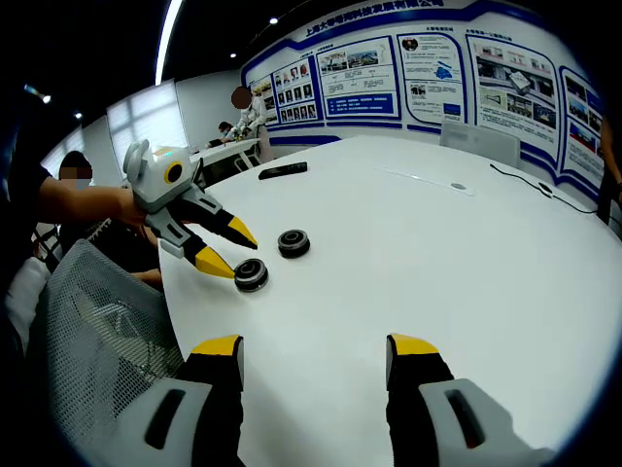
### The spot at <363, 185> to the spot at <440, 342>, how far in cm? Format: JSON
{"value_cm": 37.9}

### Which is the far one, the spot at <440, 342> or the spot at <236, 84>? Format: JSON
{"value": "spot at <236, 84>"}

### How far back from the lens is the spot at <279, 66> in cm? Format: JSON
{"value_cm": 241.6}

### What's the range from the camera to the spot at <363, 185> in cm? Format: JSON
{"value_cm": 45.2}

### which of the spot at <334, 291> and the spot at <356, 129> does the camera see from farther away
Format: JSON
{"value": "spot at <356, 129>"}

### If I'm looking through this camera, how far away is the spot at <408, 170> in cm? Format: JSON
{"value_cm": 51.2}

